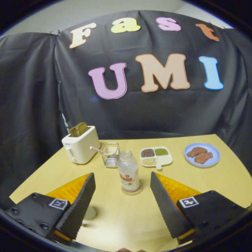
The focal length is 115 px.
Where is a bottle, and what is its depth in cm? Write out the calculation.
Pixel: (128, 171)
Edge pixels: (118, 172), (138, 170)
Size in pixels = sqrt((138 - 118)**2 + (172 - 170)**2) = 20 px
Actual size ~ 5.9 cm
Distance = focal length * actual size / size in pixels = 115 * 5.9 / 20 = 33.9 cm
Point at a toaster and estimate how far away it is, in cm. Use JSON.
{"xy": [80, 144], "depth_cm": 55.0}
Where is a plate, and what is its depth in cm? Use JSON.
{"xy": [202, 154], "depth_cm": 46.3}
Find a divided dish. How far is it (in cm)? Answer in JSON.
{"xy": [156, 156], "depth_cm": 54.4}
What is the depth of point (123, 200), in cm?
32.8
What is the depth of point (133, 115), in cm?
84.9
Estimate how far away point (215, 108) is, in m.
0.62
